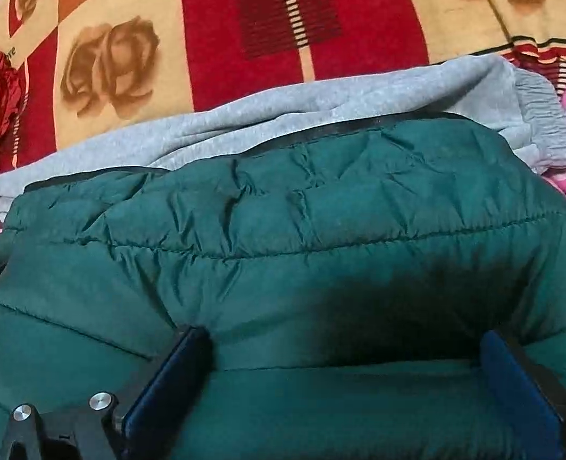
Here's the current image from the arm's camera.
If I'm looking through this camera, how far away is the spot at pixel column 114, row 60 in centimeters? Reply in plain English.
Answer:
The depth is 37.6 cm.
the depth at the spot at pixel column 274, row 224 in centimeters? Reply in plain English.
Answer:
12.5 cm.
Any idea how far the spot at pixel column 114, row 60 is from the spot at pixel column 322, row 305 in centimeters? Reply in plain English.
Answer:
Straight line: 45.7 cm.
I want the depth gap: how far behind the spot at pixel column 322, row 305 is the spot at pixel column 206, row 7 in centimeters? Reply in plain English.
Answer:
It's 23.0 cm farther away.
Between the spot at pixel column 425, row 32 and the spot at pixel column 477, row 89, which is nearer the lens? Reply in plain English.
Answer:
It's the spot at pixel column 477, row 89.
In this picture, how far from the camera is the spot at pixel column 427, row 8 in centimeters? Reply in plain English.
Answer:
28.2 cm, roughly.
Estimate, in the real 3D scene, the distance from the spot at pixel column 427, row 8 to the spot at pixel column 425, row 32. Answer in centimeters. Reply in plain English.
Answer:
3.2 cm or so.
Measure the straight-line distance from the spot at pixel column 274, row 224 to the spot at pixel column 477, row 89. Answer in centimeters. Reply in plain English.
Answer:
Looks like 26.1 cm.
